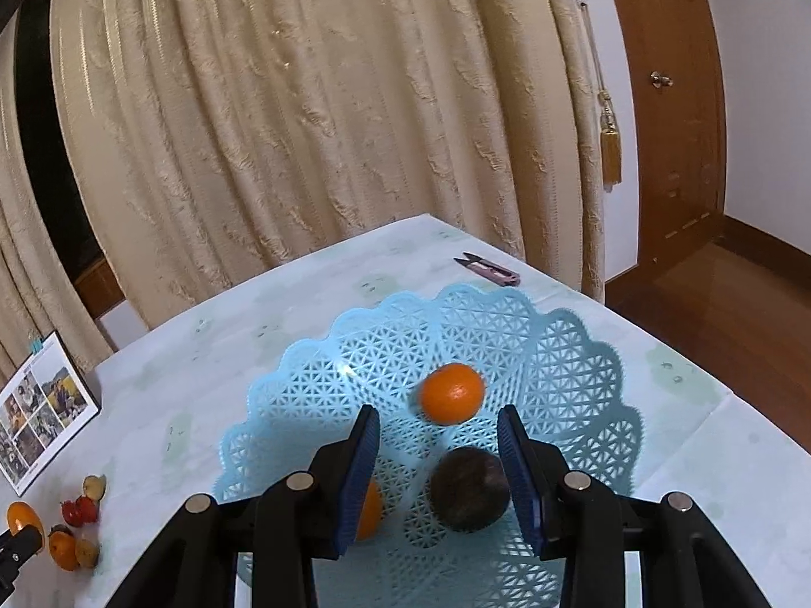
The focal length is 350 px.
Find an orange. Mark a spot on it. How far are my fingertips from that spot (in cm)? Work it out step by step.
Where the fingertips would meet: pixel (437, 424), depth ≈ 12.9 cm
Orange: pixel (453, 390), depth ≈ 19.3 cm
Ahead = object depth − fingertip depth = 19.3 − 12.9 = 6.4 cm
Right of the fingertips ≈ 0.9 cm
Down from the fingertips ≈ -0.2 cm
Straight-line distance = √(ahead² + right² + down²) = √(6.4² + 0.9² + (-0.2)²) = 6.5 cm
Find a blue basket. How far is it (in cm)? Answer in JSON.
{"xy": [418, 588], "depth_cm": 12.7}
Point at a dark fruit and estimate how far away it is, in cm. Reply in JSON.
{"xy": [468, 487], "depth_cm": 14.4}
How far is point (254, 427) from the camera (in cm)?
18.5
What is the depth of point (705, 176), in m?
1.330
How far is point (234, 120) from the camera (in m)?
0.460
